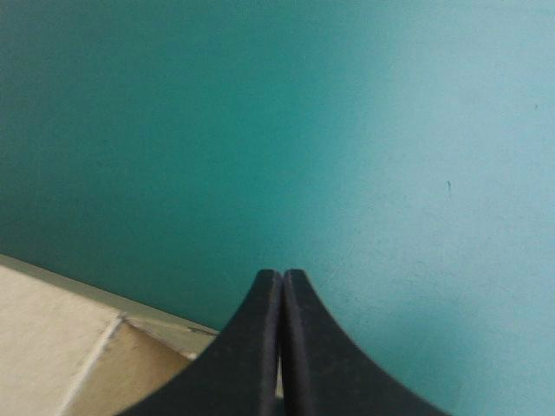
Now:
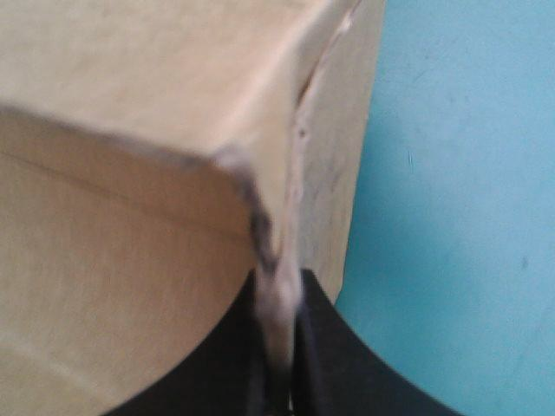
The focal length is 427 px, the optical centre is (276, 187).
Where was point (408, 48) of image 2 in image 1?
[314, 263]
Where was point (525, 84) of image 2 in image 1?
[391, 286]
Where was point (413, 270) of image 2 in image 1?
out of view
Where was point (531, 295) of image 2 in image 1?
out of view
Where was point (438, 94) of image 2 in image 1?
[337, 295]
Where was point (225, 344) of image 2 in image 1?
on the gripper
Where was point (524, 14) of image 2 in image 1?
[384, 237]
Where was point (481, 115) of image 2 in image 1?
[367, 309]
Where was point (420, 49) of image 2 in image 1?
[322, 263]
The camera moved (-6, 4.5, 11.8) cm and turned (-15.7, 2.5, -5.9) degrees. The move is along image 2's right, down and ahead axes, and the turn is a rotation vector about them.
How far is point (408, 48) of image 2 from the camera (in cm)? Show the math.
Same point in image 1: (314, 263)
Lens distortion: small
With the camera's turn undone = (314, 263) rotated by (15.7, -2.5, 5.9) degrees = (293, 148)
Shift in x = 293 - 408 = -115 px
Pixels from centre = 293 - 276 = 17 px
Depth = (focal length * move right - pixels from centre * move ahead) / shift = (427 * (-6) - 17 * 11.8) / (-115) = (-2562 - 200.6) / (-115) = -2762.6 / (-115) = 24.0 cm
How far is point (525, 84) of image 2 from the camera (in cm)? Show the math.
Same point in image 1: (391, 286)
Lens distortion: small
With the camera's turn undone = (391, 286) rotated by (15.7, -2.5, 5.9) degrees = (364, 177)
Shift in x = 364 - 525 = -161 px
Pixels from centre = 364 - 276 = 88 px
Depth = (focal length * move right - pixels from centre * move ahead) / shift = (427 * (-6) - 88 * 11.8) / (-161) = (-2562 - 1038.4) / (-161) = -3600.4 / (-161) = 22.4 cm
